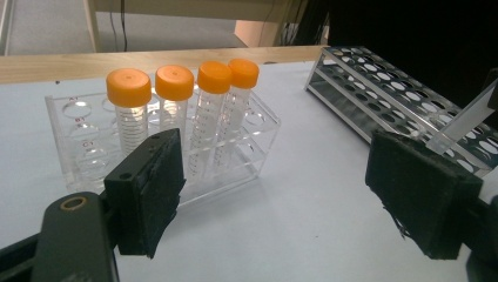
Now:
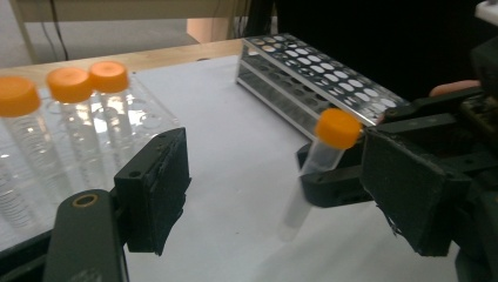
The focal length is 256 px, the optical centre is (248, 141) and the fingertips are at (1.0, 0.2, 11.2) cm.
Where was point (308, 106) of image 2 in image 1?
[384, 121]
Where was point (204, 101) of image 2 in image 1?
[277, 104]
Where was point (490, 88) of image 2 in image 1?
out of view
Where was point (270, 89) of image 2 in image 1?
[342, 100]
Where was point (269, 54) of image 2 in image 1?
[350, 66]
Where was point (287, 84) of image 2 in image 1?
[362, 96]
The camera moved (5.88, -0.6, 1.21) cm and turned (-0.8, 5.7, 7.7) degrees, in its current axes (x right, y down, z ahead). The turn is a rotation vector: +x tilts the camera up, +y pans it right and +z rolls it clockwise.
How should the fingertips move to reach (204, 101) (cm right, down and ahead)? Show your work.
In image 1: (277, 104)
Lens distortion: small
Without the rotation = (277, 104) rotated by (0.8, -5.7, -7.7) degrees = (246, 99)
Shift in x = 246 - 204 = 42 px
Pixels from centre = 246 - 248 = -2 px
Depth = (focal length * move right - pixels from centre * move ahead) / shift = (256 * 5.88 - (-2) * 1.21) / 42 = (1505.28 - (-2.42)) / 42 = 1507.7 / 42 = 35.9 cm
Right of the camera = (x - centre x) * depth / focal length = (204 - 248) * 35.9 / 256 = -6.2 cm
Down from the camera = (y - centre y) * depth / focal length = (101 - 141) * 35.9 / 256 = -5.6 cm
Offset = (right, down, depth) - fingertips = (-6.2, -5.6, 35.9) - (1.0, 0.2, 11.2) = (-7.2, -5.8, 24.7) cm
Between the fingers? no
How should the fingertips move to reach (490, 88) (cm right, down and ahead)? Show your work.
In image 1: out of view, so can't triangulate
Depth by eye ≈ 12.6 cm
Right of the camera = (x - centre x) * depth / focal length = (490 - 248) * 12.6 / 256 = 11.9 cm
Down from the camera = (y - centre y) * depth / focal length = (88 - 141) * 12.6 / 256 = -2.6 cm
Offset = (right, down, depth) - fingertips = (11.9, -2.6, 12.6) - (1.0, 0.2, 11.2) = (10.9, -2.8, 1.4) cm
Between the fingers? no
